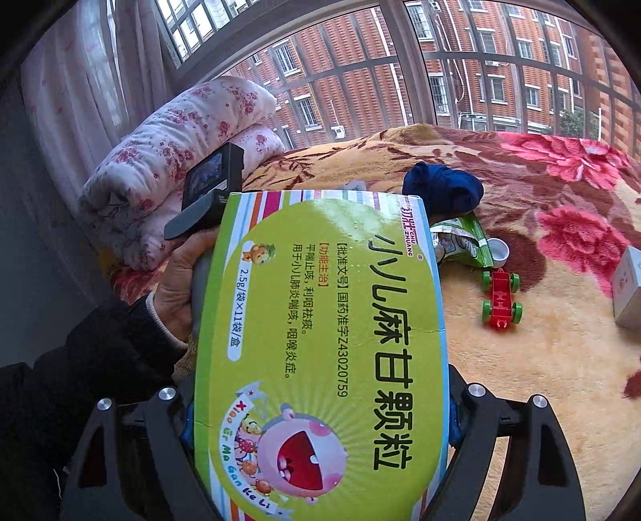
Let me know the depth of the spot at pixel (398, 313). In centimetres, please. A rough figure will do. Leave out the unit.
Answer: 8
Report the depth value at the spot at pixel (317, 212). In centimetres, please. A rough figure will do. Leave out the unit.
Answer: 9
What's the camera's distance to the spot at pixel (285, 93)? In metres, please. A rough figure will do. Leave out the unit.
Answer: 0.70
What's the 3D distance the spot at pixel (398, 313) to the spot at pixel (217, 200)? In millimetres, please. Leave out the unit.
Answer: 188
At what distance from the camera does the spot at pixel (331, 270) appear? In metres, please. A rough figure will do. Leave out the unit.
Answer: 0.08
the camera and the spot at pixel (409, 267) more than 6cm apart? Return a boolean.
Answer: true
